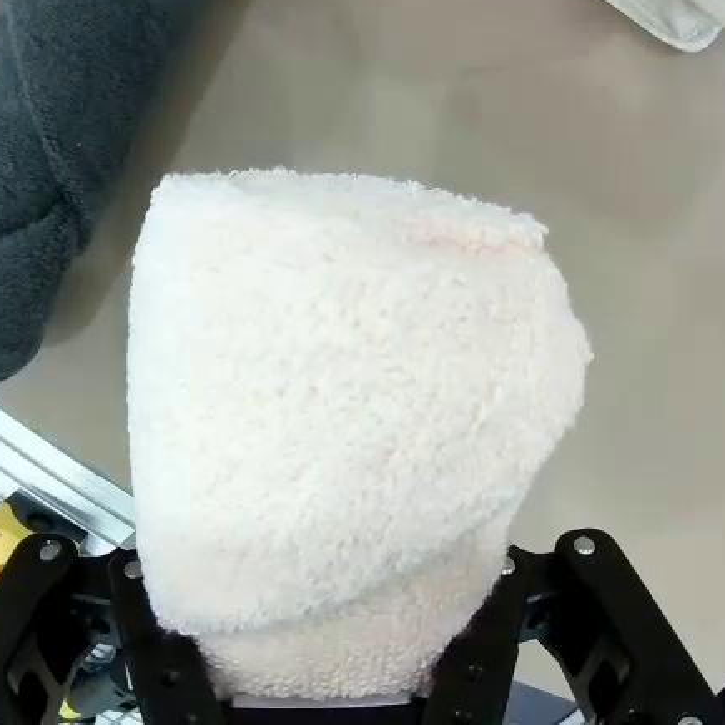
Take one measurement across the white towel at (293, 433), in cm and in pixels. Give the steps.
Real size ≈ 6.4 cm
Opposite edges: (130, 427), (553, 444)
Size in pixels = sqrt((553 - 130)^2 + (444 - 427)^2) = 423 px
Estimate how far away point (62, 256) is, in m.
0.223
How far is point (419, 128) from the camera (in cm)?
23.4
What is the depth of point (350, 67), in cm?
23.0
